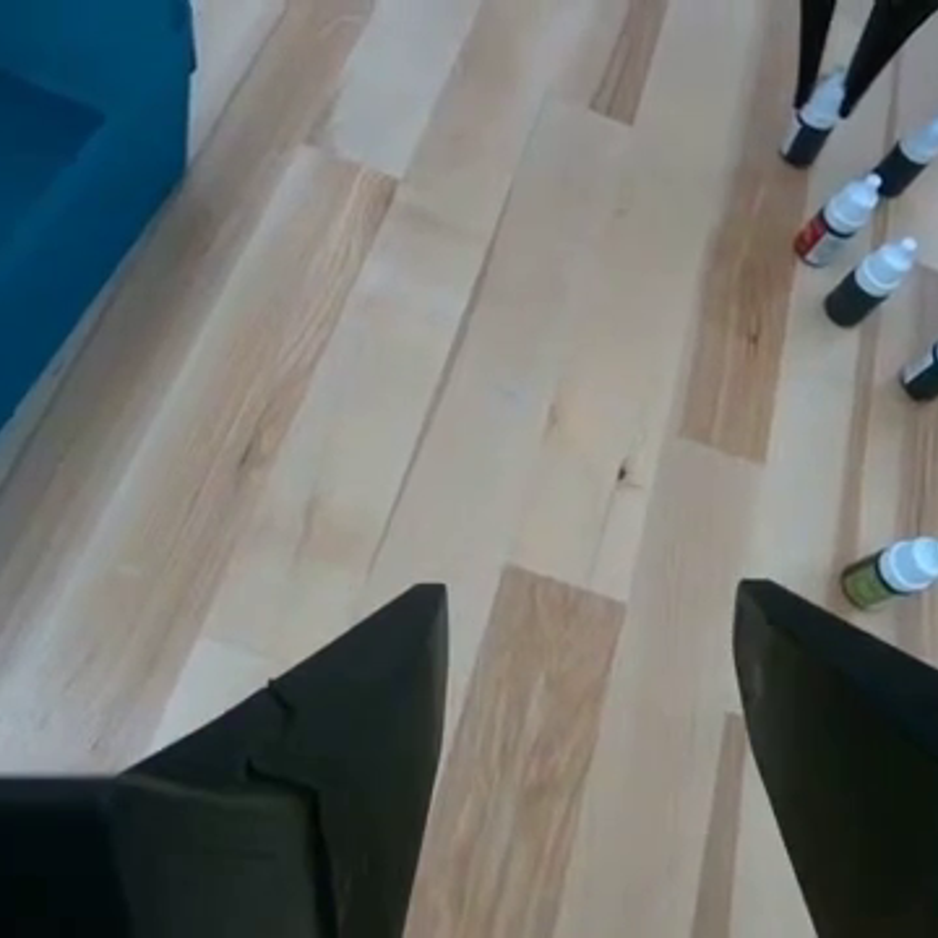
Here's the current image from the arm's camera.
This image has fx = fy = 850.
Measured from the camera, the tiny white-capped bottle @ 908,569 is 29.6 centimetres away.
In this image, the tiny white-capped bottle @ 908,569 sits on the gripper's right.
